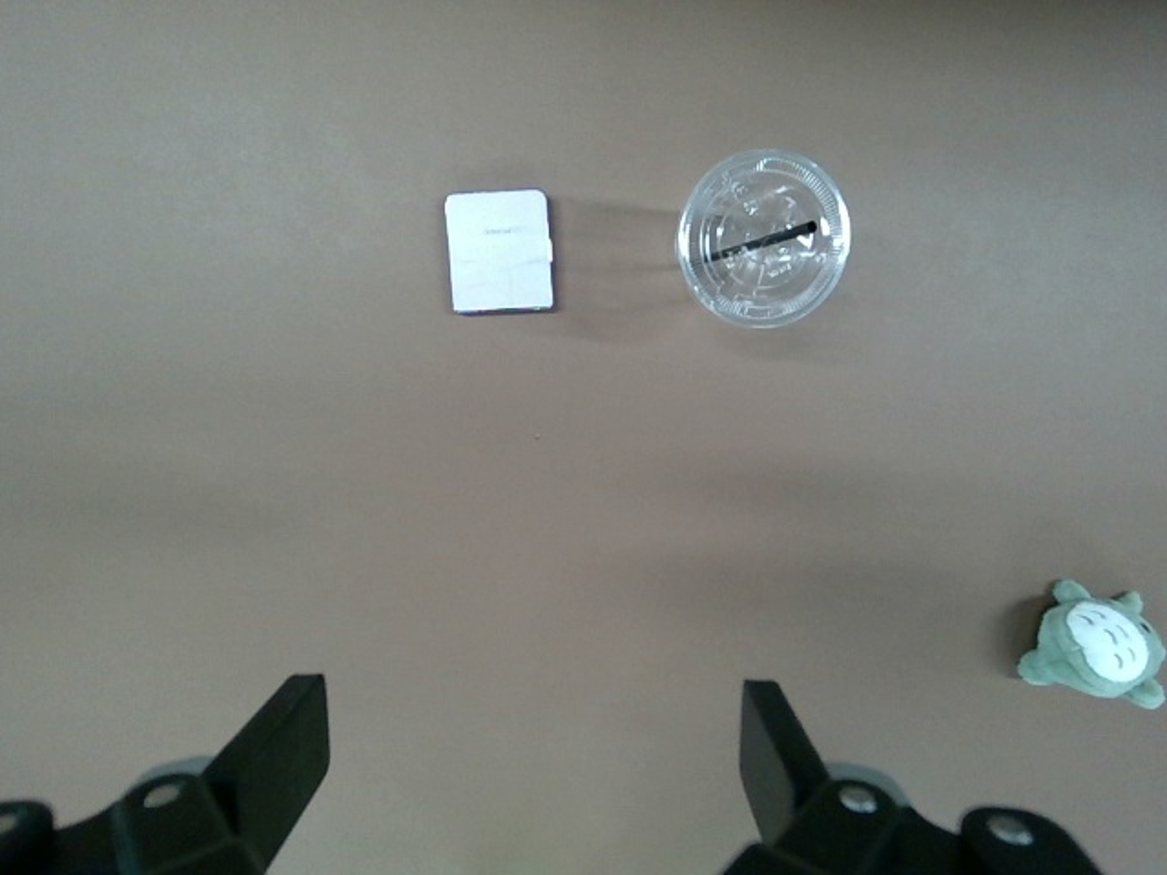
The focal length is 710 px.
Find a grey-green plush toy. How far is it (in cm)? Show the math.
Position in the image: (1100, 648)
Opposite edges: (1088, 693), (1108, 601)
Size in the image = √((1108 - 1088)² + (693 - 601)²) = 94 px
True size ≈ 7.5 cm
Distance from the camera = focal length × true size / size in the image = 710 × 7.5 / 94 = 56.6 cm
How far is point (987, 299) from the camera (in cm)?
55.0
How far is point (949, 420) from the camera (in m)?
0.568
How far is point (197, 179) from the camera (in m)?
0.516
